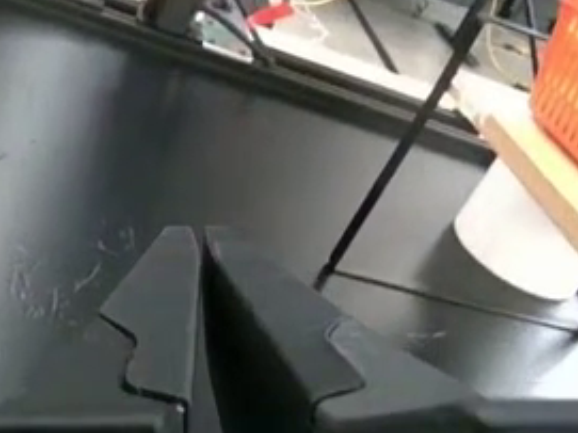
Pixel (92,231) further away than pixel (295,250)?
no
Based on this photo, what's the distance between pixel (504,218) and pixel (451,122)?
roughly 20.2 centimeters
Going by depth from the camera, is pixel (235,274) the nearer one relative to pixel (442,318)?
yes
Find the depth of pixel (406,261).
roughly 49.2 centimeters
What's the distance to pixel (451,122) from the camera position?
roughly 70.4 centimeters
